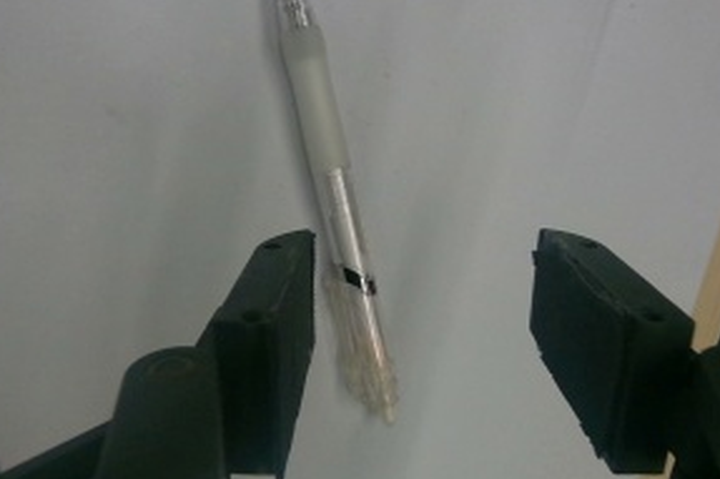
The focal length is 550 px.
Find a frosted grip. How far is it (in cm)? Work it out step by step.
Pixel: (317, 109)
Endpoints: (299, 31), (328, 168)
Span in pixels = √((328 - 299)² + (168 - 31)²) = 140 px
Actual span ≈ 3.7 cm
Depth = focal length · actual span / span in pixels = 550 · 3.7 / 140 = 14.5 cm
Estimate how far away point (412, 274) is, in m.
0.19
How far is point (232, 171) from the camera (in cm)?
15.1
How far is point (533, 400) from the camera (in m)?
0.24
